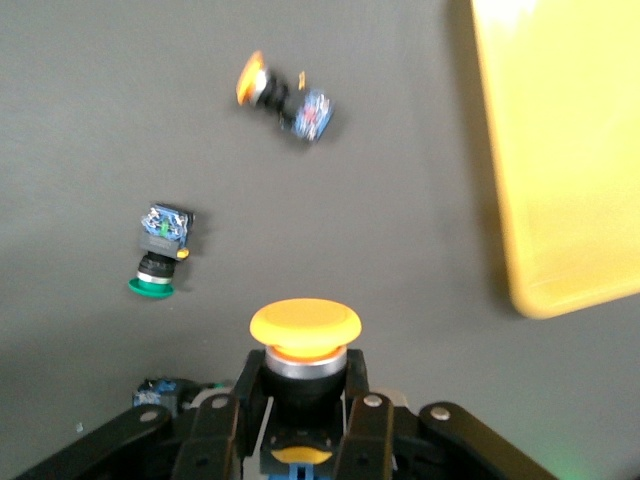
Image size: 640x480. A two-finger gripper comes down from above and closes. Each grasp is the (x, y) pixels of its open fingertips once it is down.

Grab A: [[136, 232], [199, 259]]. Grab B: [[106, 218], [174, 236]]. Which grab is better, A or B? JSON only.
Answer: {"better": "A", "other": "finger_hits_object"}

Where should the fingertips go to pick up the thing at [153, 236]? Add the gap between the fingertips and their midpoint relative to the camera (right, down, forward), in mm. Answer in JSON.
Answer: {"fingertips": [[135, 238], [201, 256]], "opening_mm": 60, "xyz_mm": [-139, 5, 349]}

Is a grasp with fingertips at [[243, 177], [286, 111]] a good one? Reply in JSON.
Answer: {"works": false, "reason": "finger_hits_object"}

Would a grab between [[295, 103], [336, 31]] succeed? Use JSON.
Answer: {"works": false, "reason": "finger_hits_object"}

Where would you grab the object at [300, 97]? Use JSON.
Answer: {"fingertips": [[271, 134], [300, 76]]}

